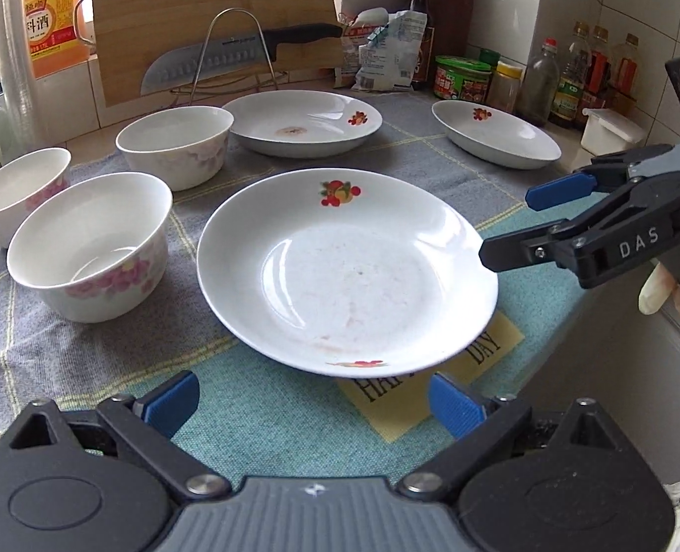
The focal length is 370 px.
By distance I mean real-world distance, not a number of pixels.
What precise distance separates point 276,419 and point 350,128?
0.341 meters

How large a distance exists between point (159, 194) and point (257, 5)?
370 mm

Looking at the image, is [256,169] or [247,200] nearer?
[247,200]

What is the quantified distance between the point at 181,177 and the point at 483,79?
528mm

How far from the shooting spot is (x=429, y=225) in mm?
255

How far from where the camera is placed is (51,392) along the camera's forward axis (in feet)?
0.465

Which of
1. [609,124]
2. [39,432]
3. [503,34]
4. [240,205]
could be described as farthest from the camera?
[503,34]

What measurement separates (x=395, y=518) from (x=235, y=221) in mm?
205

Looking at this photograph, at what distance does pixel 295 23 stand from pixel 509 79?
14.85 inches

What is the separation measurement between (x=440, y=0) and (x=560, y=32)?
0.831 ft

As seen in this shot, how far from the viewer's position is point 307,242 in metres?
0.248

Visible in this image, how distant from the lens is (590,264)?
0.112 meters

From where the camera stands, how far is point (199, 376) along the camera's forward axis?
17.1 cm

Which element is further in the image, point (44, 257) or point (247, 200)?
point (247, 200)

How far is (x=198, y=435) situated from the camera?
0.487 feet

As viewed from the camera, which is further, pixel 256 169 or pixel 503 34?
pixel 503 34

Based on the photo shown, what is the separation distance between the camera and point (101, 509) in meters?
0.043

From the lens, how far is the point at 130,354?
0.172 metres

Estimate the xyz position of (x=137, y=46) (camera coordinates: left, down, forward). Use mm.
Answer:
(233, -275, 326)

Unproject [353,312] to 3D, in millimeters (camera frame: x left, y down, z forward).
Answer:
(-8, 20, 208)

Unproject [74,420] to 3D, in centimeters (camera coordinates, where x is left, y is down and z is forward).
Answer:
(7.0, 3.9, 7.4)

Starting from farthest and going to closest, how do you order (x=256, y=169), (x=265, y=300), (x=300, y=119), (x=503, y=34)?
1. (x=503, y=34)
2. (x=300, y=119)
3. (x=256, y=169)
4. (x=265, y=300)

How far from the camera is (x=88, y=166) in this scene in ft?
1.013
